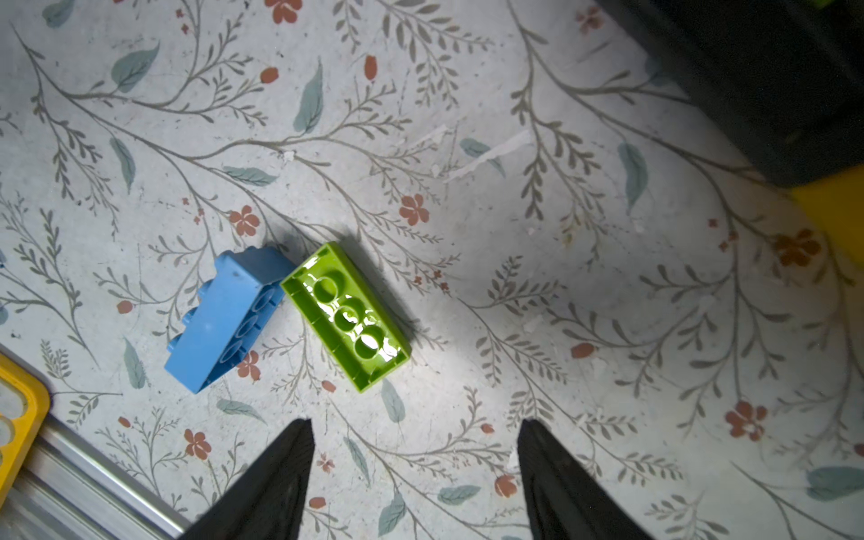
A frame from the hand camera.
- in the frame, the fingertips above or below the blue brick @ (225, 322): below
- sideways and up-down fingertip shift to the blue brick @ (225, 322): left: 8.5 cm; up: 0.8 cm
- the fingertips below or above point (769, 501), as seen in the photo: above
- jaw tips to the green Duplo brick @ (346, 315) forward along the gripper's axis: 6.1 cm
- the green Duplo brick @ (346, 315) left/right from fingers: left: 3.7 cm
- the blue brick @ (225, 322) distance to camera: 13.2 cm
